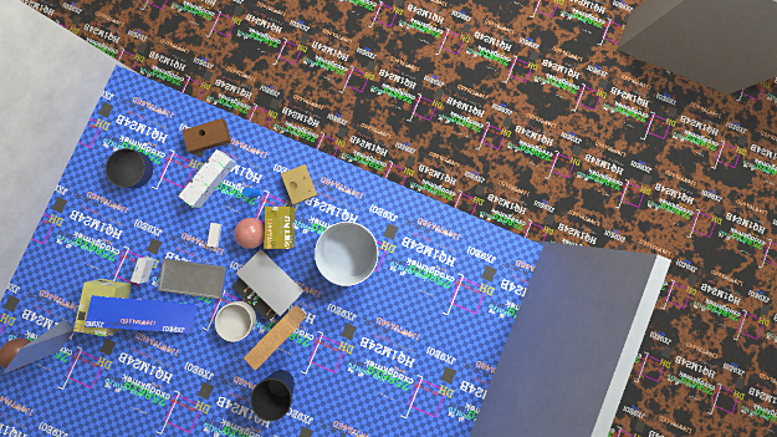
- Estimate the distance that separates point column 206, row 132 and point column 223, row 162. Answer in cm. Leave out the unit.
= 8.7
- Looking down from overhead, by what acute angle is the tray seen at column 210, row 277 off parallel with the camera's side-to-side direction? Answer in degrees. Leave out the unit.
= 8
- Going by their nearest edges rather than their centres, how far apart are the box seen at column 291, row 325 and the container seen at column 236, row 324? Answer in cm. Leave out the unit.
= 3.0
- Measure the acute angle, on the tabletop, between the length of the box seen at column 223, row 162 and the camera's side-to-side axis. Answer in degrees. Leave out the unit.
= 52
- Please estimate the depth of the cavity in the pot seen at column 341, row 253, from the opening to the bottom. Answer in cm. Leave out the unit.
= 9.9
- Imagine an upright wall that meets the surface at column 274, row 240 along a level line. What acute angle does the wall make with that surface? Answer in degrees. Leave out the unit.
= 90
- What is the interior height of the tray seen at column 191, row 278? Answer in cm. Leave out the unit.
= 0.8
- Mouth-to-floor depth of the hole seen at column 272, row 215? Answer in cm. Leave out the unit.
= 0.4
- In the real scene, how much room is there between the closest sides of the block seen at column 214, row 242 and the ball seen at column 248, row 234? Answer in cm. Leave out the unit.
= 4.5
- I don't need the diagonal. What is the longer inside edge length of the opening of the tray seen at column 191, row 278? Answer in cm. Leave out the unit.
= 13.9
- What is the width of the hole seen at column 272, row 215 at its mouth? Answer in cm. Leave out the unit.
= 2.1
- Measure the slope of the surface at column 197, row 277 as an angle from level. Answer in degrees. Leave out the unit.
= 0
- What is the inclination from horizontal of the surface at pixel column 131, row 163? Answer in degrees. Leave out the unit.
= 0
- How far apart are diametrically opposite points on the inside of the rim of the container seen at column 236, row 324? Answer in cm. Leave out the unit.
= 7.7
